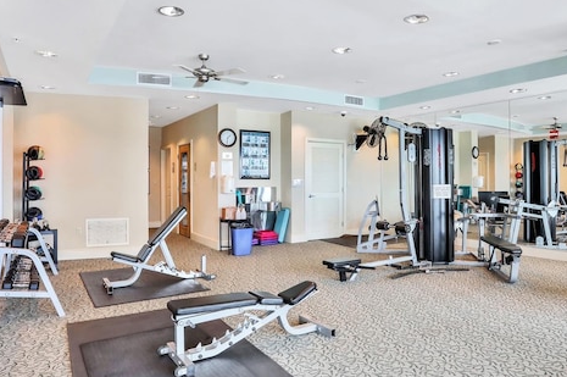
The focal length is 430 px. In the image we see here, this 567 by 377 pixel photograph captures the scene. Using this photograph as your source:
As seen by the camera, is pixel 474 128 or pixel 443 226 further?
pixel 474 128

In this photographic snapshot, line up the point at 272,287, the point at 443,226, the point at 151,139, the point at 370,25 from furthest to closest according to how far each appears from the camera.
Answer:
the point at 151,139 > the point at 443,226 > the point at 272,287 > the point at 370,25

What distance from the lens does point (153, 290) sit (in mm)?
5036

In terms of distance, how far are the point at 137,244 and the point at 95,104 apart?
93.7 inches

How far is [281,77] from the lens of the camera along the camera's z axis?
667cm

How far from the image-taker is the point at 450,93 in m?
6.83

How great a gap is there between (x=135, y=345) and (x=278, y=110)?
573cm

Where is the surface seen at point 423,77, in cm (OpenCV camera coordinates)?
(216, -171, 650)

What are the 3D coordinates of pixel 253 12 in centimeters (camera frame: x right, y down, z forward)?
(-28, -166, 406)

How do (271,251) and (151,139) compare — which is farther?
(151,139)

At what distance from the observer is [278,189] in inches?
349

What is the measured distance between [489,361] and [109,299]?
12.1ft

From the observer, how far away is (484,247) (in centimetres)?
769

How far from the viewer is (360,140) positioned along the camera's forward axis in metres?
9.18

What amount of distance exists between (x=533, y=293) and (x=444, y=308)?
50.2 inches

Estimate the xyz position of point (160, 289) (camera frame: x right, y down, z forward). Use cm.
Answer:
(-141, 116, 509)

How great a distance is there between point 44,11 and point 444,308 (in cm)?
441

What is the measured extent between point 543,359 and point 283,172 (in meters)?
6.23

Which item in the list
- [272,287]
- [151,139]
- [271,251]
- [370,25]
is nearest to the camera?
[370,25]

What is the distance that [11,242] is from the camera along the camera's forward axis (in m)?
4.10

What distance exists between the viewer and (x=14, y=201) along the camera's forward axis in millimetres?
6907

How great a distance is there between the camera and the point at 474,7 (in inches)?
153

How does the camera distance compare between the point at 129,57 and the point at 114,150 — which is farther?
the point at 114,150
